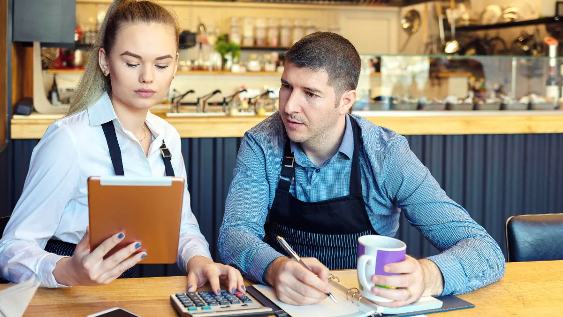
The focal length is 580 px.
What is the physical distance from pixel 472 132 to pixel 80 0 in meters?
4.58

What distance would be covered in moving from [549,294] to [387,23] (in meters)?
6.31

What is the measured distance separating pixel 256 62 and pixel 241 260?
508 centimetres

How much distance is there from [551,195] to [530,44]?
2055 mm

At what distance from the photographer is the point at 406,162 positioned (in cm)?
164

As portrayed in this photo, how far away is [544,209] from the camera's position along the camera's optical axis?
3.48m

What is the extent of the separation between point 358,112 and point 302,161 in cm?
171

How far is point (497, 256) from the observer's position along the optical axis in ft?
4.45

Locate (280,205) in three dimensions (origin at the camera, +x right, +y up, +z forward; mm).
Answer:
(-3, -138, 1696)

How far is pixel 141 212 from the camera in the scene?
3.28ft

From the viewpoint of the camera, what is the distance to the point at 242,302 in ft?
3.67

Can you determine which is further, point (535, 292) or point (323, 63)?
point (323, 63)

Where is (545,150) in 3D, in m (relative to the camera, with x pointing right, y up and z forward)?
(1.57, 0.04, 3.44)

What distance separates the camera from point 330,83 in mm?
1626

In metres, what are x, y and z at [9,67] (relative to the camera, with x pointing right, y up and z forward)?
(-1.29, 0.43, 2.75)

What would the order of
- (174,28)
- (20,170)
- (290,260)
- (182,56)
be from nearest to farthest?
1. (290,260)
2. (174,28)
3. (20,170)
4. (182,56)

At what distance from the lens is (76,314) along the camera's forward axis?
108cm

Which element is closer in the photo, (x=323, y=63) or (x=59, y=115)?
(x=323, y=63)

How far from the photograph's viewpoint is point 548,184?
3.47 meters

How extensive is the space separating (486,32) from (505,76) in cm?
284

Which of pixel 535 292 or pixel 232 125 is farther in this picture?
pixel 232 125

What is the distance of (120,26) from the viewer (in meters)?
1.47

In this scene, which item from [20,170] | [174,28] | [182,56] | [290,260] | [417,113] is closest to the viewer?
[290,260]
